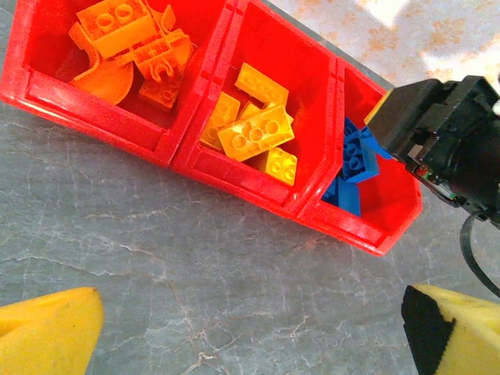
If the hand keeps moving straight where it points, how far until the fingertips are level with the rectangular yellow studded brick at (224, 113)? about 22.5cm
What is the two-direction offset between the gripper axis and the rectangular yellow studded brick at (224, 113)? left by 2.5cm, up by 0.8cm
